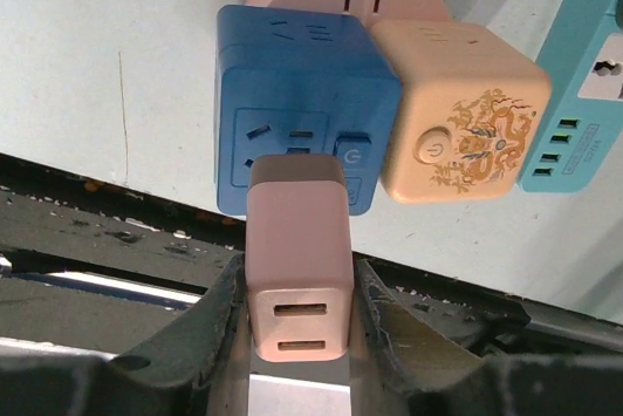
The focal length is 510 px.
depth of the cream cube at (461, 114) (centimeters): 17.8
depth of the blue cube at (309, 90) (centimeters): 16.0
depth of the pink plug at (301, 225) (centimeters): 12.4
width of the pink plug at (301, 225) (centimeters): 2.5
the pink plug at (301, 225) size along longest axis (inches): 2.2
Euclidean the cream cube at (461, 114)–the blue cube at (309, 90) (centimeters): 5.7
